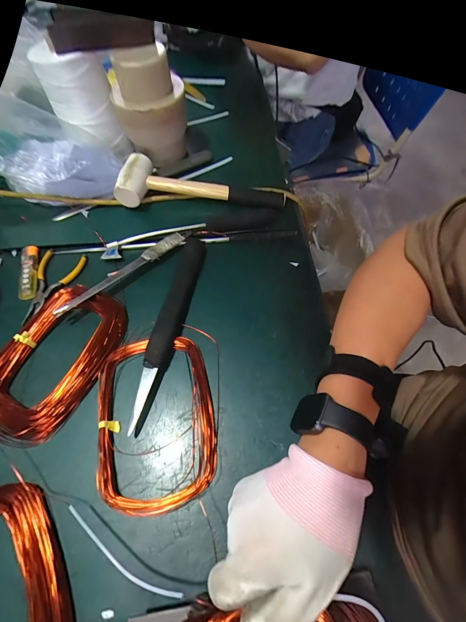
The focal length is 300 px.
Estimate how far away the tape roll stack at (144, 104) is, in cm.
47.7
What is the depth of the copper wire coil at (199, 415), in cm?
32.7
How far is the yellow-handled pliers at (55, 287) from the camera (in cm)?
41.6
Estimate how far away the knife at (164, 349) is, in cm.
37.6
